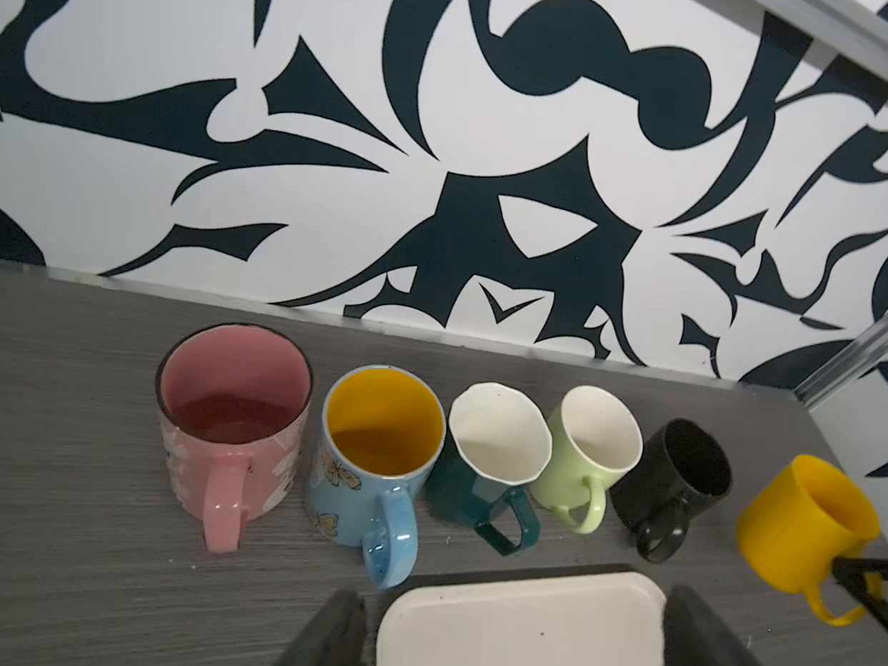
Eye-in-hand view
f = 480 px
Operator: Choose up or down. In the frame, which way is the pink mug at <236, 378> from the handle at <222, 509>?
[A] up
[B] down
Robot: A
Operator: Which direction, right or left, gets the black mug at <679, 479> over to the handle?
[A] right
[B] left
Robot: B
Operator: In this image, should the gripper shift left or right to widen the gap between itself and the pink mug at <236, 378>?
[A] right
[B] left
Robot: A
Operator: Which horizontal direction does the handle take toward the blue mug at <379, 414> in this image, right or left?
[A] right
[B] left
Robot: A
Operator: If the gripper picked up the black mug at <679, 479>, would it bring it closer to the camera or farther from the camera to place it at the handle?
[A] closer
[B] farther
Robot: A
